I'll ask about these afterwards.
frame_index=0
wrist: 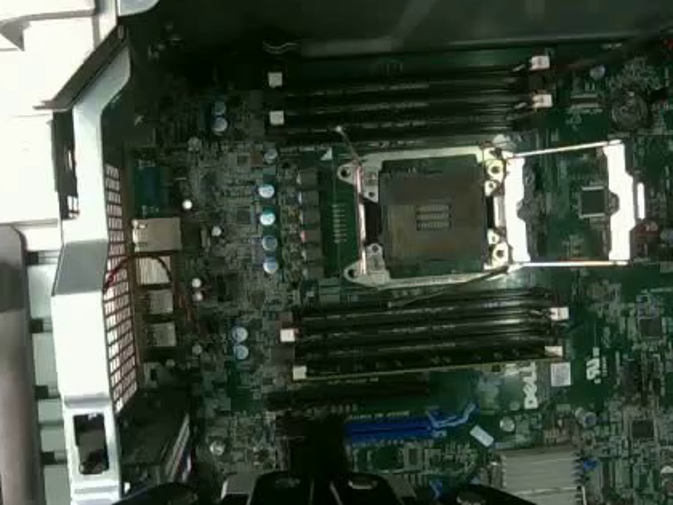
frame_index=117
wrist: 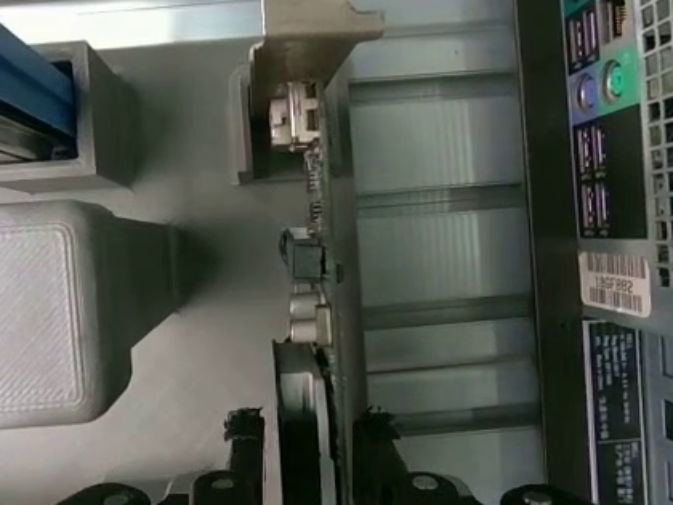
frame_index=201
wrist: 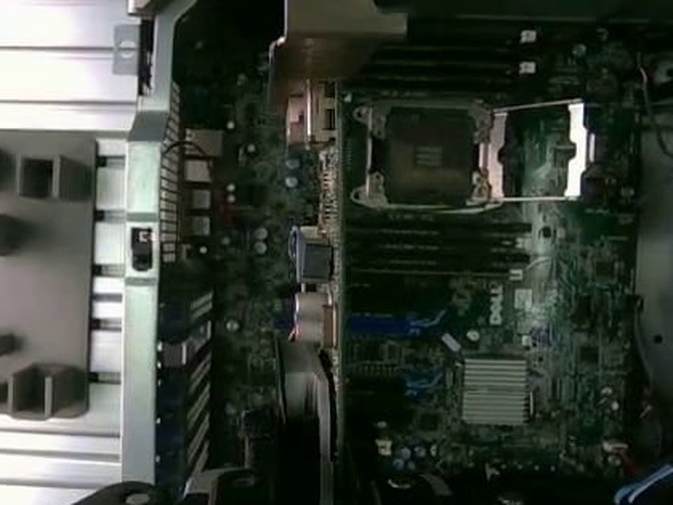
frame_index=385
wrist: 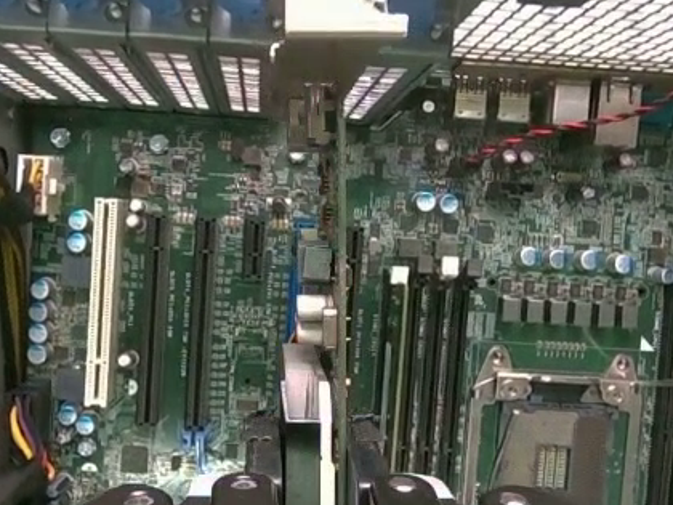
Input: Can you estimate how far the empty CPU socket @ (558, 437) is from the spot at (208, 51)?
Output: ~8.7 inches
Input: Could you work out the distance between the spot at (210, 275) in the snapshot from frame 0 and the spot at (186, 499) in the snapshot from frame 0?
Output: ~9.9 inches
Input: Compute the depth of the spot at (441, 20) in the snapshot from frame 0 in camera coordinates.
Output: ~12.2 inches
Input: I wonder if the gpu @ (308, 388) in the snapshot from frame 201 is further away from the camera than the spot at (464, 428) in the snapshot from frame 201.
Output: No
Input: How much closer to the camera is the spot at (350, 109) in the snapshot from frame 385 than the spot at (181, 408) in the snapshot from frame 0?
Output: 2.9 inches
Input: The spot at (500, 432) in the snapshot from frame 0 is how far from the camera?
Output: ~14.5 inches
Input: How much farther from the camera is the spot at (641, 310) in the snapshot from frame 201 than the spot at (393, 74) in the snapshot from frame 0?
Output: 2.9 inches
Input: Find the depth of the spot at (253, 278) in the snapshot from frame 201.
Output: ~17.1 inches
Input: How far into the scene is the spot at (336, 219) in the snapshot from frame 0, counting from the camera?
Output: ~13.9 inches
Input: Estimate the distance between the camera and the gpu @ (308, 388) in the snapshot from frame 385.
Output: ~5.7 inches
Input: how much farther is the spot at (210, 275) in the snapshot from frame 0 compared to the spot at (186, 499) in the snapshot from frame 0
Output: ~9.7 inches
